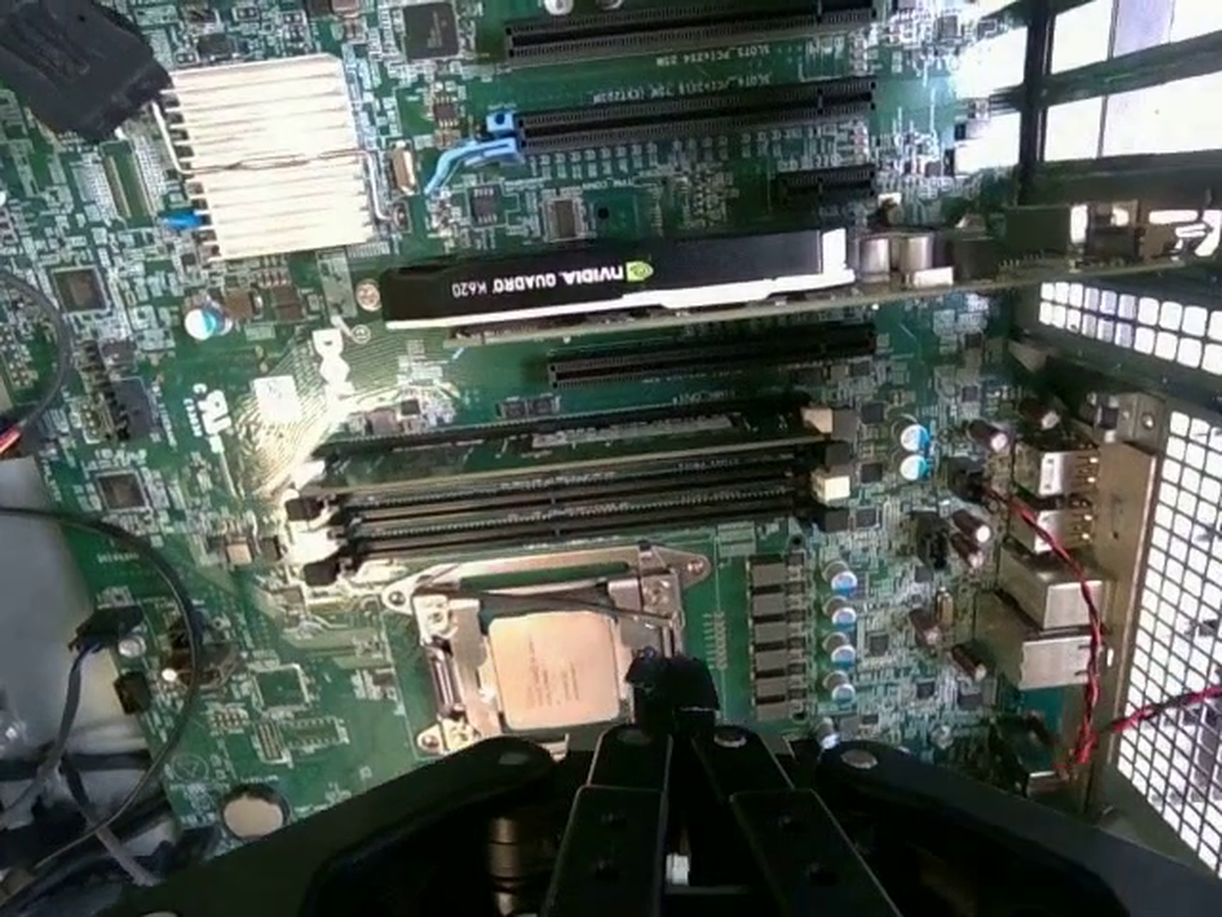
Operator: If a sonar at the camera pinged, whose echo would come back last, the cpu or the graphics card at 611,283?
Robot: the cpu
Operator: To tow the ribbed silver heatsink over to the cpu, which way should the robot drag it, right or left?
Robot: right
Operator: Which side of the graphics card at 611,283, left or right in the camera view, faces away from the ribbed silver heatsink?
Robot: right
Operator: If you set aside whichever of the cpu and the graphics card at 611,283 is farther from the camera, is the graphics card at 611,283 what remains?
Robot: yes
